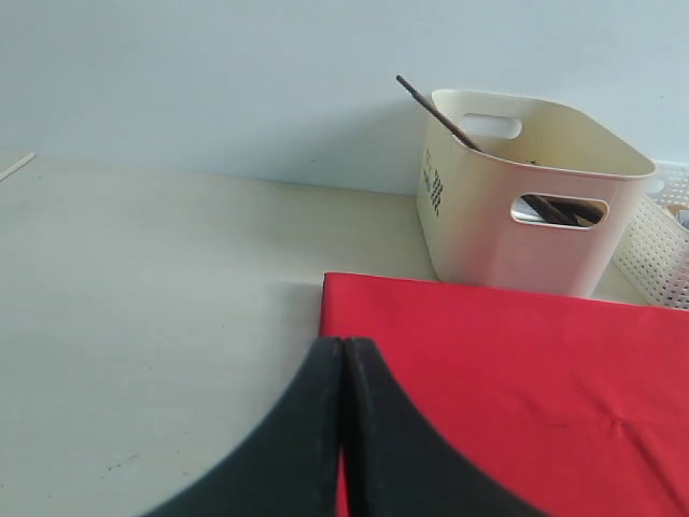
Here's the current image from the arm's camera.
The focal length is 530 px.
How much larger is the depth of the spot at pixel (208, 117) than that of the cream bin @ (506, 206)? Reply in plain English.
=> Relative to the cream bin @ (506, 206), the spot at pixel (208, 117) is further back by 20.4 cm.
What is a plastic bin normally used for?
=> It is normally used for storing and carrying things.
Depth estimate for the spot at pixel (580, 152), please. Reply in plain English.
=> Seen from the camera, the spot at pixel (580, 152) lies at a depth of 59.9 cm.
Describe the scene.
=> A pale table stands against a plain light wall, with a red cloth spread over part of it. Toward the right are a light plastic container with cut-out handles and a perforated white basket, both holding items. Dark gripper fingers reach in from the bottom edge.
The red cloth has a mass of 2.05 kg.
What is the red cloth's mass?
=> The red cloth has a mass of 2.05 kg.
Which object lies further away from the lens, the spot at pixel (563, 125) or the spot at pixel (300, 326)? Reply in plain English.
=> Of the spot at pixel (563, 125) and the spot at pixel (300, 326), the one sitting further away is the spot at pixel (563, 125).
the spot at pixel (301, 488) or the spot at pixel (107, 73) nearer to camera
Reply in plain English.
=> Of the spot at pixel (301, 488) and the spot at pixel (107, 73), the one in front from the camera's view is the spot at pixel (301, 488).
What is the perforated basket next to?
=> It is next to the cream bin with cut-out handles.
